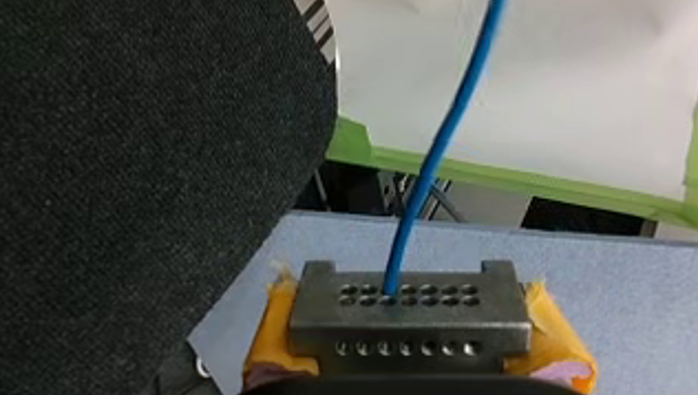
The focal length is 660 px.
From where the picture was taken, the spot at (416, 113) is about 19.6 in away.
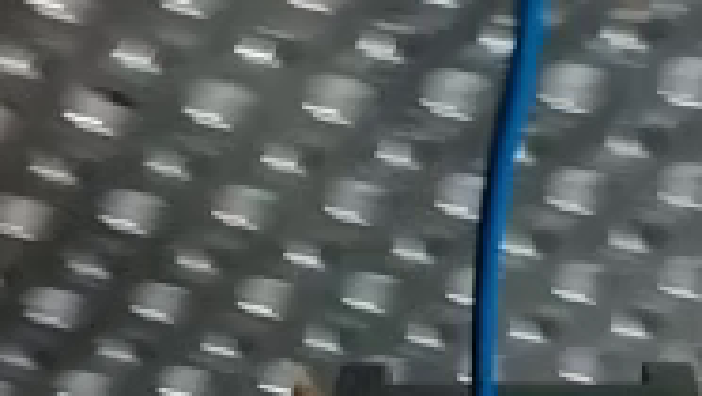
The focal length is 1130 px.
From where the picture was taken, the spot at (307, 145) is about 7.9 in away.
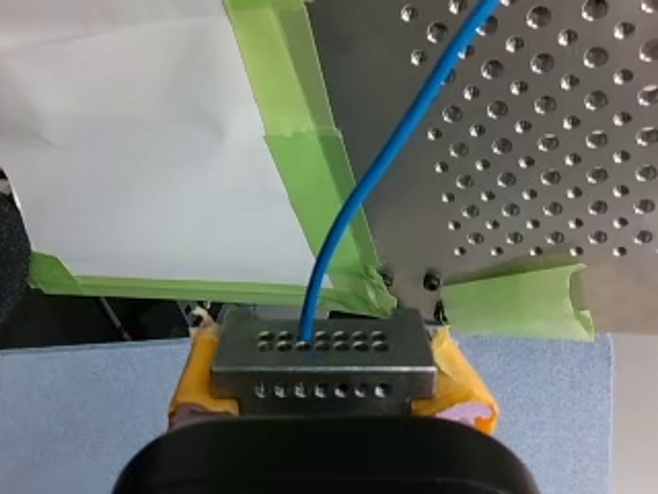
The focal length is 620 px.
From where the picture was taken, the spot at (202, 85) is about 12.7 in away.
